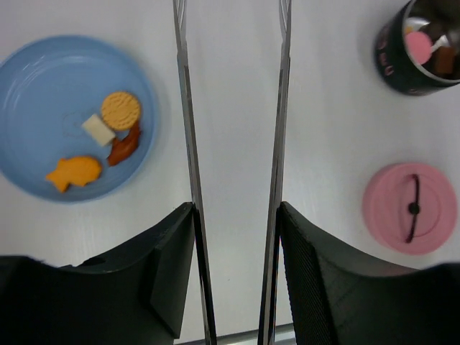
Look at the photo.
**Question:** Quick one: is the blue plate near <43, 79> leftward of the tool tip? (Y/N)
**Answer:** Y

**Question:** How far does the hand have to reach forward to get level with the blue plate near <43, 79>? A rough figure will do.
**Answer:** 23 cm

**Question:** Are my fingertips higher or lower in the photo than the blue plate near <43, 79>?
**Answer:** lower

